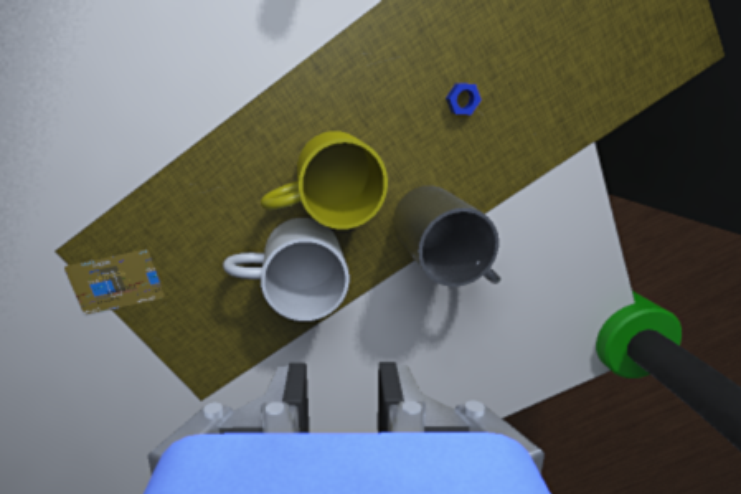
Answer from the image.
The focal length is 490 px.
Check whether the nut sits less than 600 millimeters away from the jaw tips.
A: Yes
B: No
A
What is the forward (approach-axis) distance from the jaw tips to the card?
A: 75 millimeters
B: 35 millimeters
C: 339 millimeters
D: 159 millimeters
C
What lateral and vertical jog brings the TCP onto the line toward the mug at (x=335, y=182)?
4 millimeters left, 4 millimeters up.
